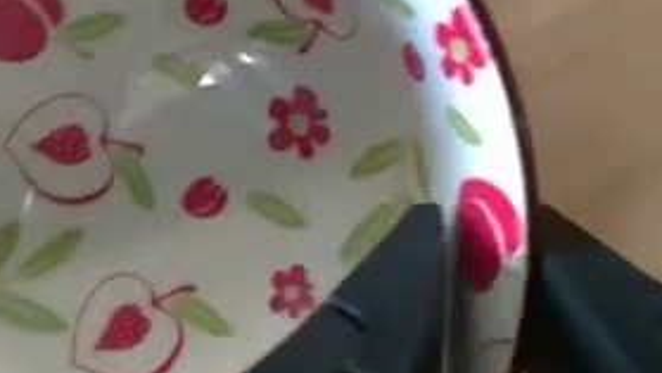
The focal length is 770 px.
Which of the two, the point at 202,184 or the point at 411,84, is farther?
the point at 202,184

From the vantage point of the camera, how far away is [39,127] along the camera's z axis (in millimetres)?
137

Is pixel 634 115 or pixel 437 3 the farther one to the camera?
pixel 634 115

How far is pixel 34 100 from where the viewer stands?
5.35 inches

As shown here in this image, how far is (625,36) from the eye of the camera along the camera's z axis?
140 mm

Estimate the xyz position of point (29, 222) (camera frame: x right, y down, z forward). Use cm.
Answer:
(-5.1, 0.6, 13.8)

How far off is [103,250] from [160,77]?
0.03 meters

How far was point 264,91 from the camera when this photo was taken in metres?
0.13

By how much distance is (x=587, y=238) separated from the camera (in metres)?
0.09

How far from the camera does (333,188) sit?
13.1 cm

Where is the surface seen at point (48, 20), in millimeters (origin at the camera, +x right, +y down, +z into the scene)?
(-46, -28, 131)

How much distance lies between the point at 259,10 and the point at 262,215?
3.5 centimetres

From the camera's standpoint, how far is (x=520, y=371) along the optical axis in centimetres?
9.1

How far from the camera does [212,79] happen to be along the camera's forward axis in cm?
13.5

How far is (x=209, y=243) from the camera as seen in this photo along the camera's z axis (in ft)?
0.45

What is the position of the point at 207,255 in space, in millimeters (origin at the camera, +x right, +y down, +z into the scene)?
(-21, 11, 138)

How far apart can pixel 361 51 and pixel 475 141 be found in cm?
3.1

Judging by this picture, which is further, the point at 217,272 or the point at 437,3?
the point at 217,272

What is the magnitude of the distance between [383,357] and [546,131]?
91mm

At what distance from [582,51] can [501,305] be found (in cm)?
7.0

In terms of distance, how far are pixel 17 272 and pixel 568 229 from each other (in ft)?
0.30
